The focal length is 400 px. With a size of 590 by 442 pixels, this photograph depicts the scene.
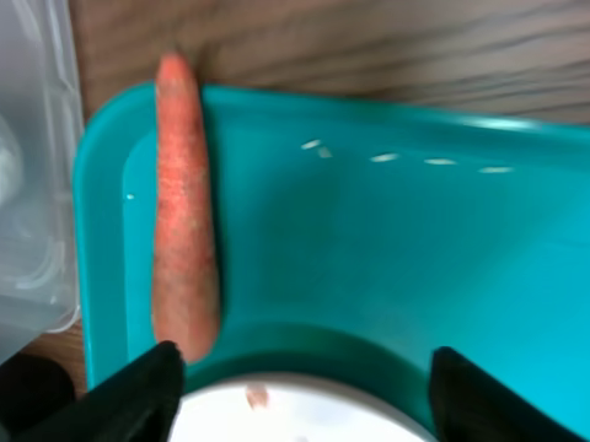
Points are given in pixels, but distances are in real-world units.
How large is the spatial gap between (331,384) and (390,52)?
0.467 feet

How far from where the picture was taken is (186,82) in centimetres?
13.4

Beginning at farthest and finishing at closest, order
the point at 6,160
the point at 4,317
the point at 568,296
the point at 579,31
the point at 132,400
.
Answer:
the point at 4,317, the point at 6,160, the point at 568,296, the point at 579,31, the point at 132,400

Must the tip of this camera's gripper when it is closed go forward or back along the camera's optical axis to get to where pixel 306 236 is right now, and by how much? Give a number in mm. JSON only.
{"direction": "forward", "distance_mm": 72}

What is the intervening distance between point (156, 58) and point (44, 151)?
0.071 meters

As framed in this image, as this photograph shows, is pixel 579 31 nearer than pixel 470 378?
No

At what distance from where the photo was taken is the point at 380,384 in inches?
7.00

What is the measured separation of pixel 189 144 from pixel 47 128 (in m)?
0.088

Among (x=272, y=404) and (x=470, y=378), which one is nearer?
(x=470, y=378)

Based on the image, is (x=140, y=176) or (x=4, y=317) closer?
(x=140, y=176)

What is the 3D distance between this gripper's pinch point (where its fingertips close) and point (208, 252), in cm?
7.4

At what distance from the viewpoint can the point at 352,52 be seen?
146mm

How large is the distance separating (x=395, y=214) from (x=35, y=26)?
0.170 meters

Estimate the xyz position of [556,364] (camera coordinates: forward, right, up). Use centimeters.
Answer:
(15.5, 10.5, -5.7)

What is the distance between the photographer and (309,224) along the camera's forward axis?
16.6cm

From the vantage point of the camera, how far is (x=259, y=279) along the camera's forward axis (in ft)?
0.586

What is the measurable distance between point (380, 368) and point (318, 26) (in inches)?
5.66

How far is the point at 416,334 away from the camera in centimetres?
16.7

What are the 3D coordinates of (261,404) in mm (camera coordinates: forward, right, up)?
(191, -16, -88)

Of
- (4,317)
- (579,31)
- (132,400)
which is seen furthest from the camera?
(4,317)

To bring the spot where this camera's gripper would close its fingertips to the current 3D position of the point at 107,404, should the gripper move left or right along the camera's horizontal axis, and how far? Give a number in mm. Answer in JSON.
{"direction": "left", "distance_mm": 32}

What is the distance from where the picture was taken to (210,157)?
0.551ft

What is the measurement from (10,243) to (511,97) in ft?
0.789

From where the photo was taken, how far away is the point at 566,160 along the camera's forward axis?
0.434ft

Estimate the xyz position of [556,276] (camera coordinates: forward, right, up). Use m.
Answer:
(0.147, 0.099, -0.021)

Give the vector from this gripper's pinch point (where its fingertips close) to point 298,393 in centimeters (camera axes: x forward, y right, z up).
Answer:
(8.7, 0.0, -4.5)

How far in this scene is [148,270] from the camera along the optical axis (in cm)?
19.1
